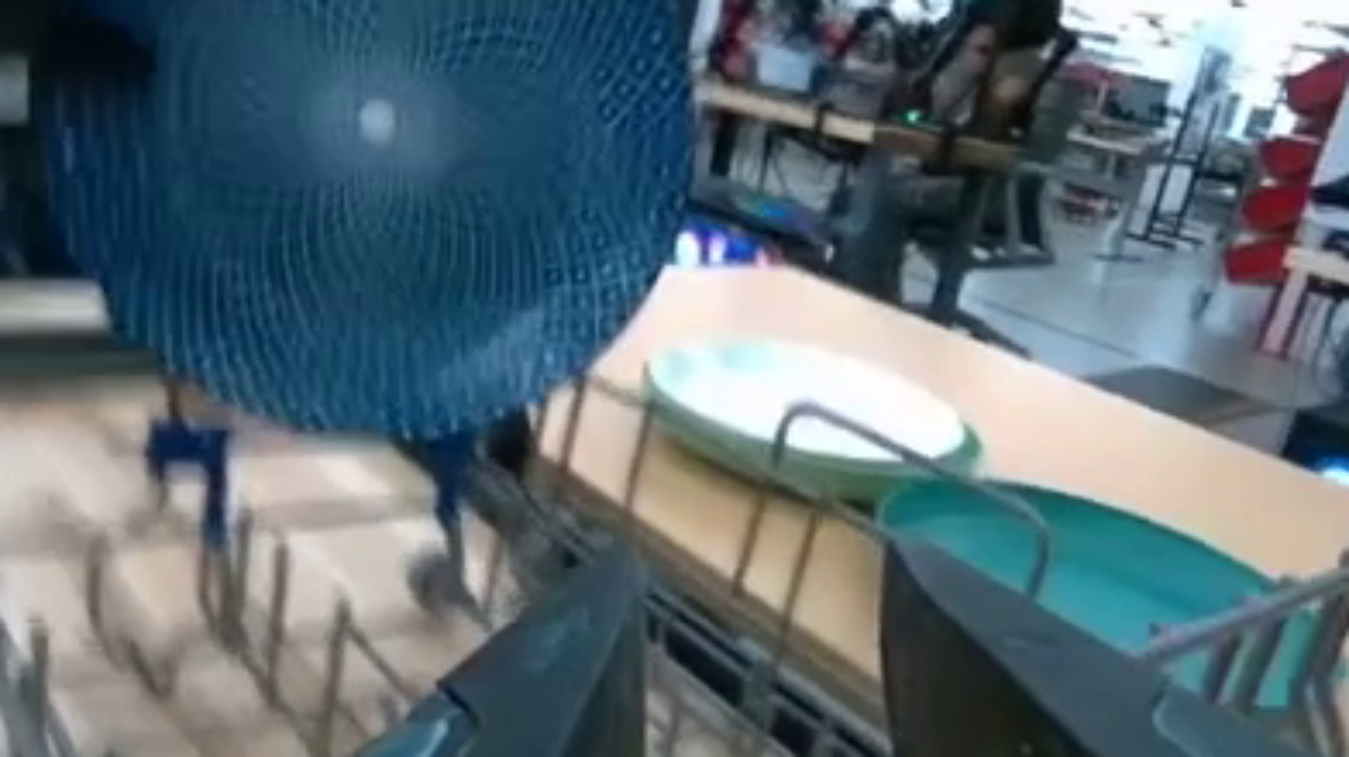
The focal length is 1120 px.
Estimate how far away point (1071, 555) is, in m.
0.697
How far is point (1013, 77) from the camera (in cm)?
347.5
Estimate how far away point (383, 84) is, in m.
0.391
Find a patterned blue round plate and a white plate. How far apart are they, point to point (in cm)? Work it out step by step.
Patterned blue round plate: at (366, 204), depth: about 39.5 cm
White plate: at (758, 380), depth: about 86.5 cm
Offset in the image plane: about 19.1 cm
Depth offset = 86.5 - 39.5 = 47.0 cm
Total distance = sqrt(offset in the image plane^2 + depth offset^2) = sqrt(19.1^2 + 47.0^2) = 50.7 cm
